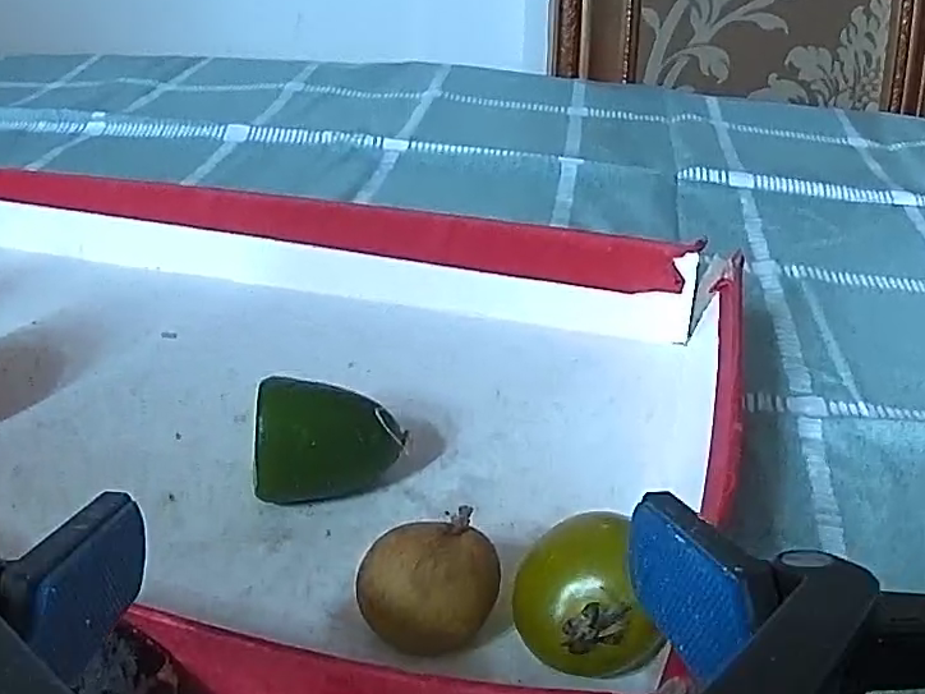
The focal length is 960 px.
1. Which way along the image's horizontal axis does the green chunk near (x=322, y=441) need to go to meet the green tomato near (x=578, y=614)? Choose left or right.
[A] right [B] left
A
2. Is the width of the green chunk smaller than 2 centimetres?
[A] Yes [B] No
B
3. Choose up or down. In the frame, which way is the green chunk from the green tomato near (x=578, y=614)?
[A] up [B] down
A
